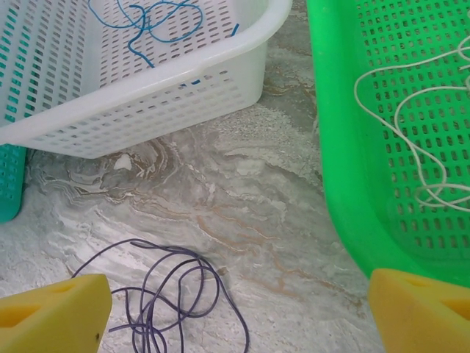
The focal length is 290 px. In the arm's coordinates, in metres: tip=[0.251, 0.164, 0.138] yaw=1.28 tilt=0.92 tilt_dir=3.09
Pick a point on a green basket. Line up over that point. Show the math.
Green basket: pixel (360, 36)
Spot straight below the gripper: (292, 298)
Error right in the picture ≈ 0.084 m
Error up in the picture ≈ 0.213 m
Picture right, in the arm's axes = (cos(yaw), sin(yaw)) = (cos(1.28), sin(1.28)) = (0.287, 0.958)
Picture up, in the arm's axes = (-sin(yaw), cos(yaw)) = (-0.958, 0.287)
Move = error right × picture right + error up × picture up = 0.084 × (0.287, 0.958) + 0.213 × (-0.958, 0.287) = (-0.180, 0.142) m
Target = tip + move = (0.251, 0.164) + (-0.180, 0.142) = (0.071, 0.306) m
Length of the move = √((-0.180)² + 0.142²) = 0.229 m
Lined up before moving (within 0.02 m)? 0.229 ≥ 0.02, so no
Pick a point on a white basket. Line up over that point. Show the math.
White basket: pixel (95, 101)
Spot straight below the gripper: (292, 298)
Error right in the picture ≈ -0.092 m
Error up in the picture ≈ 0.110 m
Picture right, in the arm's axes = (cos(yaw), sin(yaw)) = (cos(1.28), sin(1.28)) = (0.287, 0.958)
Picture up, in the arm's axes = (-sin(yaw), cos(yaw)) = (-0.958, 0.287)
Move = error right × picture right + error up × picture up = -0.092 × (0.287, 0.958) + 0.110 × (-0.958, 0.287) = (-0.132, -0.057) m
Target = tip + move = (0.251, 0.164) + (-0.132, -0.057) = (0.119, 0.107) m
Length of the move = √((-0.132)² + (-0.057)²) = 0.144 m
Lined up before moving (within 0.02 m)? 0.144 ≥ 0.02, so no
